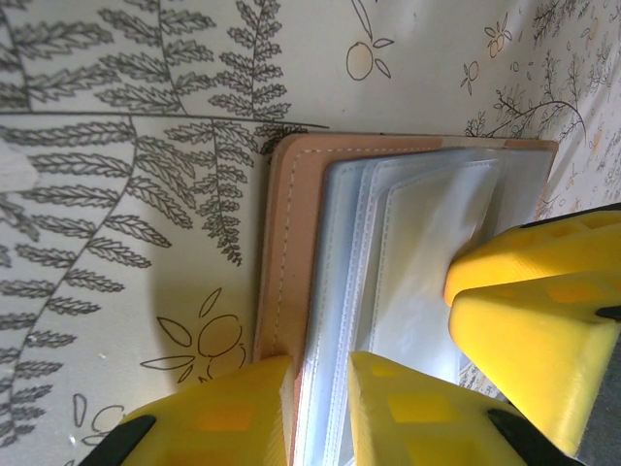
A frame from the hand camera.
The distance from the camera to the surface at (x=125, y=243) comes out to 0.061 m.
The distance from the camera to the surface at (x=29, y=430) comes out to 0.060 m.
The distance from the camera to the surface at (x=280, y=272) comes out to 0.080 m.
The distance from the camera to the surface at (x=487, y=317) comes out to 0.098 m.
